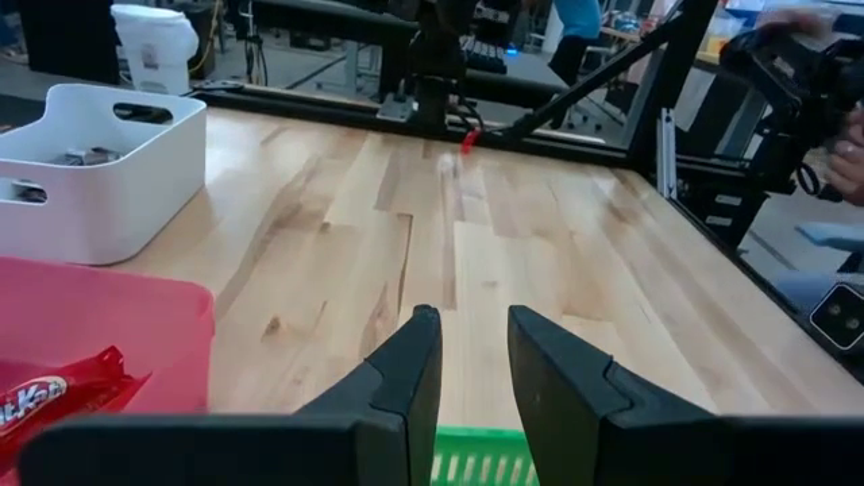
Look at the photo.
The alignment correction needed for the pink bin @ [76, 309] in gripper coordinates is 7.8 in to the left and 2.1 in down.
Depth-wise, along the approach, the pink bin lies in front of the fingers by 4.1 in.
